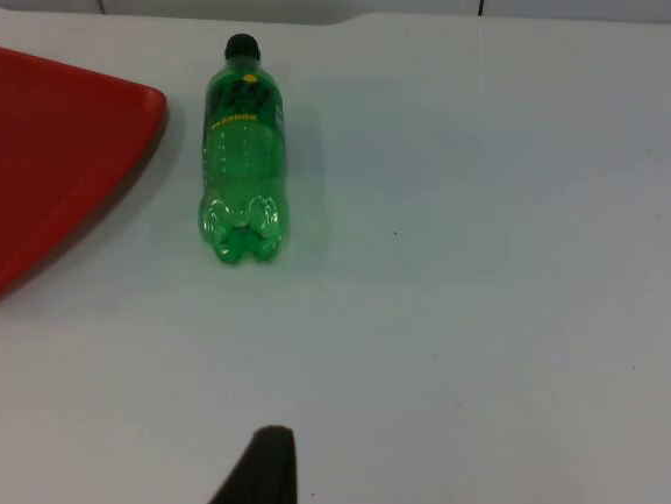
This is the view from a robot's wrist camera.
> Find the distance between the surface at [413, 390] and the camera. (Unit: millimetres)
442mm
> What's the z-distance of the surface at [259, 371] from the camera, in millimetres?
451mm
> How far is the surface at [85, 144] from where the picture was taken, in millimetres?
596mm
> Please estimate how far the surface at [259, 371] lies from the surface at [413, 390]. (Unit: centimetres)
9.8cm
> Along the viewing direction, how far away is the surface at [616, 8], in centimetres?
74.6cm
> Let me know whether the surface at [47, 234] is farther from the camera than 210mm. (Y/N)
Y
